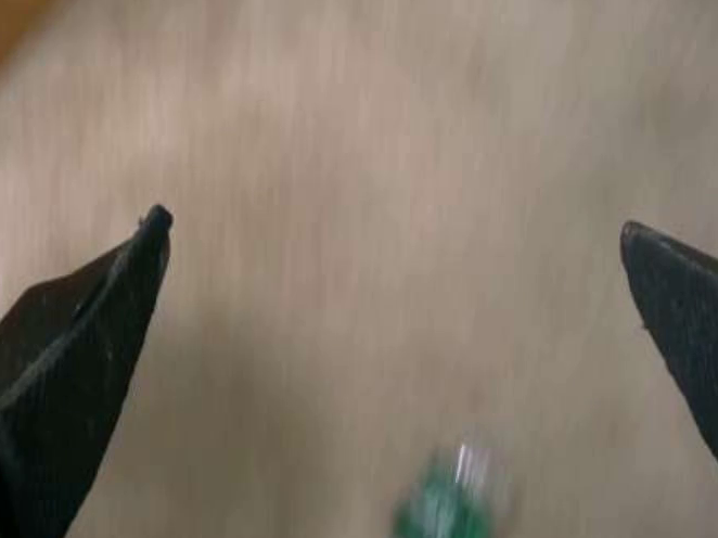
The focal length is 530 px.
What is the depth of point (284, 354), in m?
0.456
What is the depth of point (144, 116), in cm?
59.9
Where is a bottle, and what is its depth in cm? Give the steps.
Location: (441, 522)
Edge pixels: (397, 508), (495, 524)
Span in the image = sqrt((495 - 397)^2 + (524 - 508)^2) = 99 px
Real span: about 7.2 cm
Distance = focal length * real span / span in the image = 530 * 7.2 / 99 = 38.5 cm
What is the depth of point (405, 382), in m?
0.438
